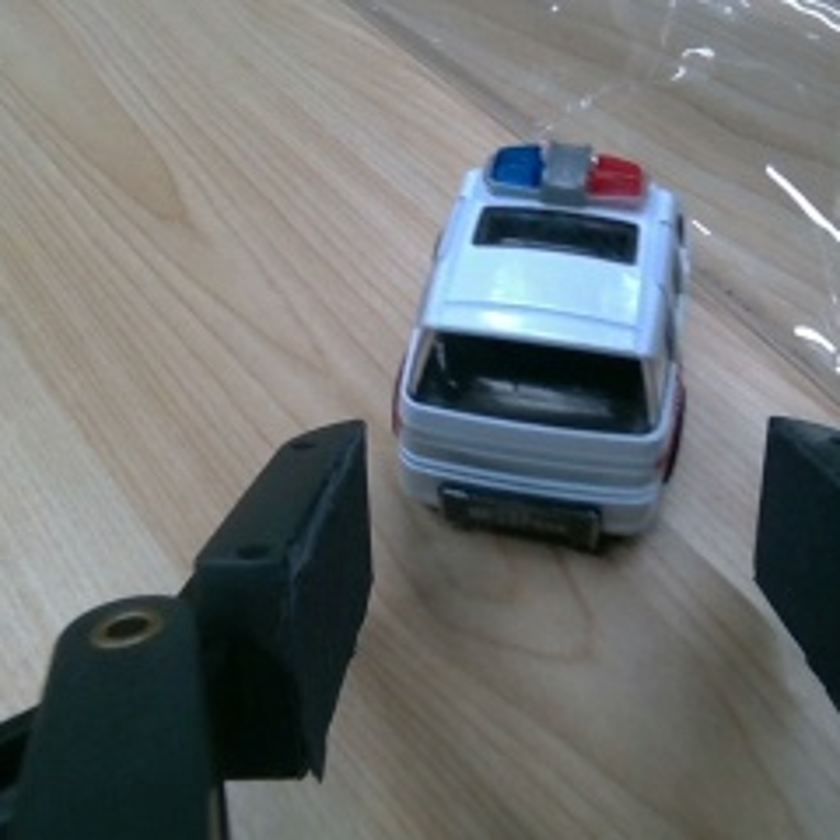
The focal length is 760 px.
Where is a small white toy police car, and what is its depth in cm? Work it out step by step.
Pixel: (537, 418)
Endpoints: (515, 531), (589, 149)
Size in the image = sqrt((589 - 515)^2 + (531 - 149)^2) = 389 px
True size ≈ 5.5 cm
Distance from the camera = focal length * true size / size in the image = 760 * 5.5 / 389 = 10.7 cm
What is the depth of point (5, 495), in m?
0.124
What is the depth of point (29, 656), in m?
0.109
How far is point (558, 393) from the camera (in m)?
0.101
